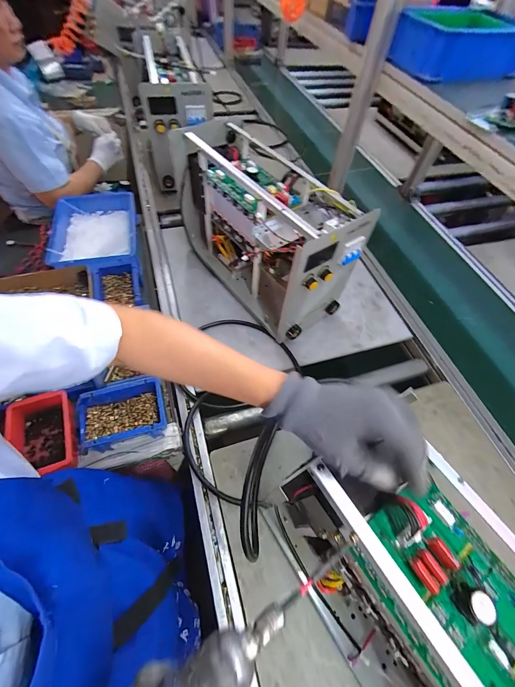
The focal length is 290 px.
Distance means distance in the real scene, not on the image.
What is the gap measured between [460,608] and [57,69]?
2.324m

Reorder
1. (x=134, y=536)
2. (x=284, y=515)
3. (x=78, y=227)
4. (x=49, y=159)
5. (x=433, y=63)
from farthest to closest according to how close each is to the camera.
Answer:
1. (x=49, y=159)
2. (x=78, y=227)
3. (x=433, y=63)
4. (x=284, y=515)
5. (x=134, y=536)

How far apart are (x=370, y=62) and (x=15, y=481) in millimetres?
1092

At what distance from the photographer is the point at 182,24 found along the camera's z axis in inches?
49.34

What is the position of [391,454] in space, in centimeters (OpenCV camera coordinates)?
(11.4, 9.5, 24.6)

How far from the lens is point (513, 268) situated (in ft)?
3.094

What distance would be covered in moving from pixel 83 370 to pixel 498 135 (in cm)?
78.6

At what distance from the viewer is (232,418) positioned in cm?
64.1

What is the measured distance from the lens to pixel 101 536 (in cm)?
36.4

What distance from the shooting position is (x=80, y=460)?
530mm

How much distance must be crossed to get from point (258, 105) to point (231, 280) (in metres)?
1.276

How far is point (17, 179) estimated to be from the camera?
2.892 feet

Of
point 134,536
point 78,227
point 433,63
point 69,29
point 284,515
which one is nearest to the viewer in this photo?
point 134,536

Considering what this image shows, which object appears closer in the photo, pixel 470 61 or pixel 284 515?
pixel 284 515

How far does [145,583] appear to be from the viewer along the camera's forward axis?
1.217 ft

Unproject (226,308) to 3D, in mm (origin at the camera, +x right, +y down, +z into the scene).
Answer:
(-84, -97, 784)

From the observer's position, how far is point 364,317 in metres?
0.805

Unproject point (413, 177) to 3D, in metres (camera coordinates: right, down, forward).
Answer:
(0.594, -0.630, 1.094)

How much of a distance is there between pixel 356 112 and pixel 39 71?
5.277 ft

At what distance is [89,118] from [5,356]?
125.0 cm

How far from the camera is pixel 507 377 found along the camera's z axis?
89.7cm

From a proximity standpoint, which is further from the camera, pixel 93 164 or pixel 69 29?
pixel 69 29

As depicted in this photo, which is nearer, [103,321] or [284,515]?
[103,321]
